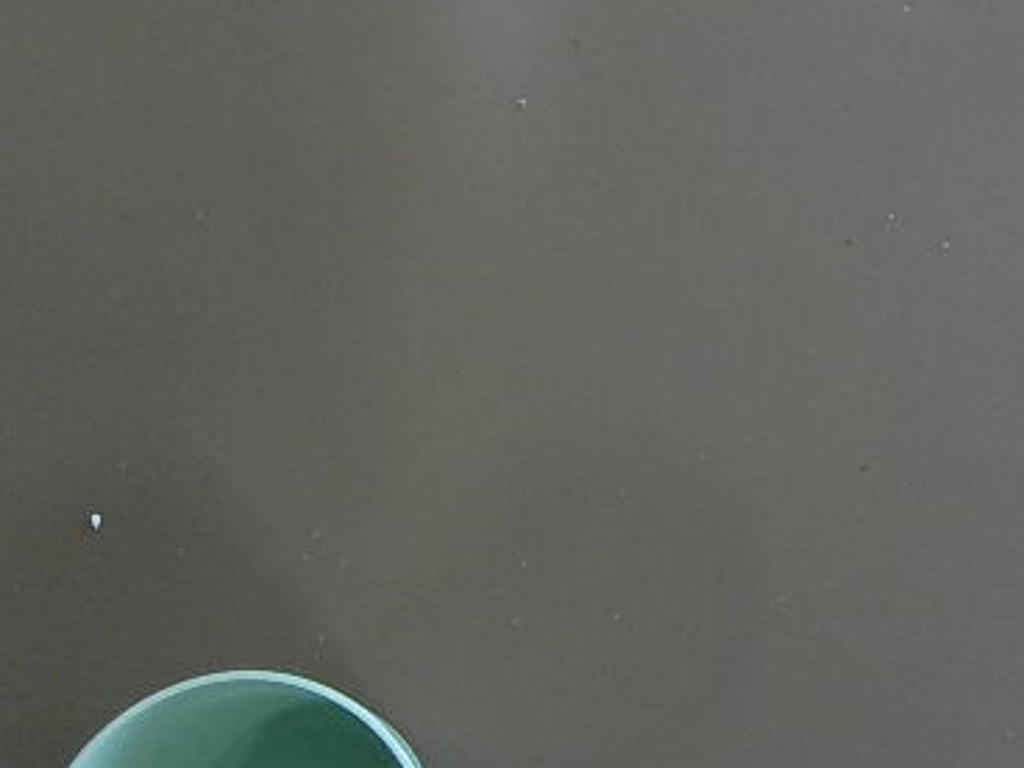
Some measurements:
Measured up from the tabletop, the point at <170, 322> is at 0 inches.
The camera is 13 inches above the tabletop.
